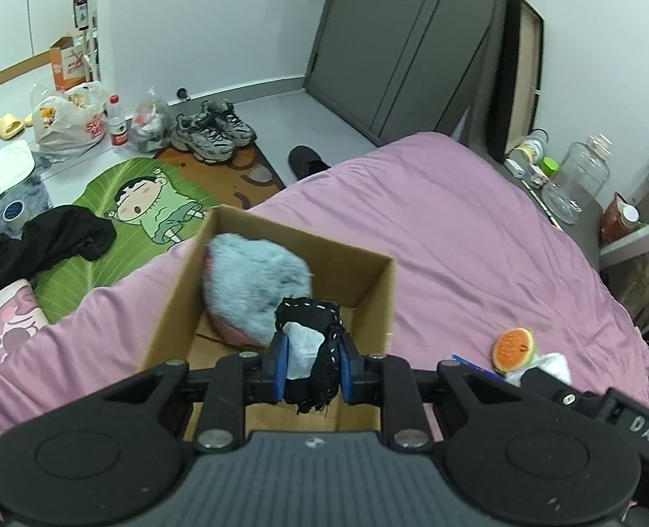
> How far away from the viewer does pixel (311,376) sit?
0.131 meters
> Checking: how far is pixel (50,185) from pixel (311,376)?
1.136 meters
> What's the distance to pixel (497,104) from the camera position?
0.608 meters
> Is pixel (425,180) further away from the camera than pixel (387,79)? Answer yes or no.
no
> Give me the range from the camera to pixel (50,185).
0.791 meters
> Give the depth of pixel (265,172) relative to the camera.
1.044 meters
